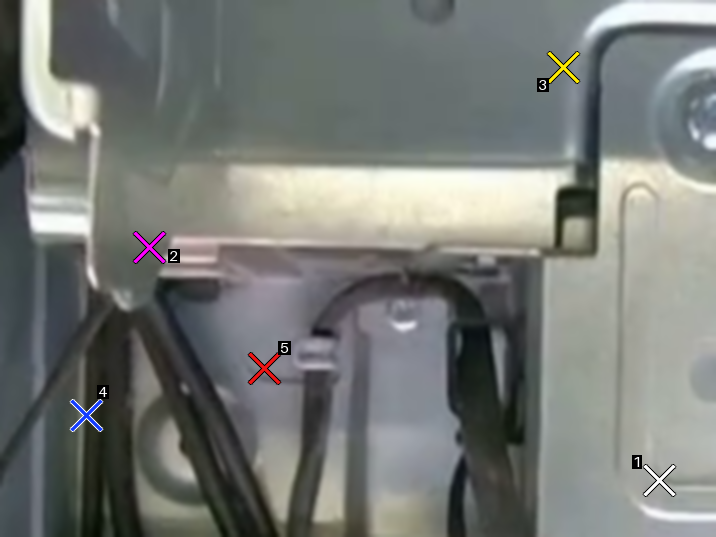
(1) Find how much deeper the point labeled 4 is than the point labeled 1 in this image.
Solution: Around 10.2 centimetres.
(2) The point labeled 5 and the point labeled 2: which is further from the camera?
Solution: The point labeled 5.
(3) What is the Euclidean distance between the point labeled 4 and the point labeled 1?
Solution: Around 14.6 centimetres.
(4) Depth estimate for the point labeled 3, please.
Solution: Around 15.5 centimetres.
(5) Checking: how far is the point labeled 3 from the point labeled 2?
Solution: Around 7.0 centimetres.
